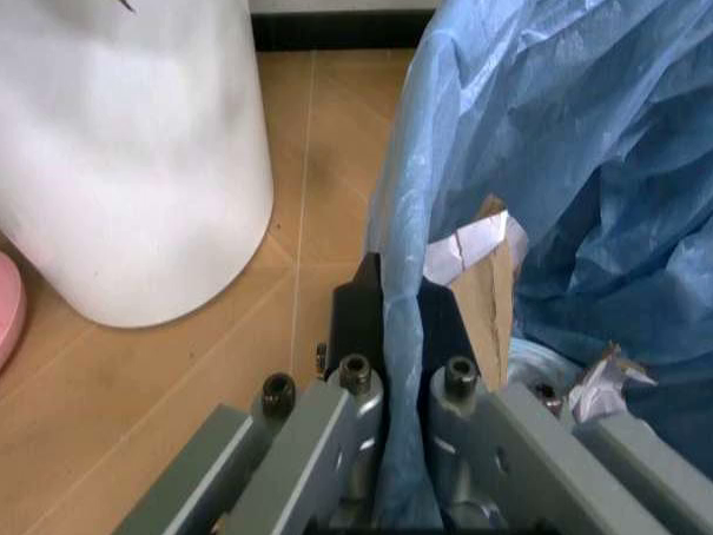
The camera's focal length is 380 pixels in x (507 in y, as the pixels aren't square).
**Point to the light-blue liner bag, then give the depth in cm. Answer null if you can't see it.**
x=568, y=154, 18.3 cm

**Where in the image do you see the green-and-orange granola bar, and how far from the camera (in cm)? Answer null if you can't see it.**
null

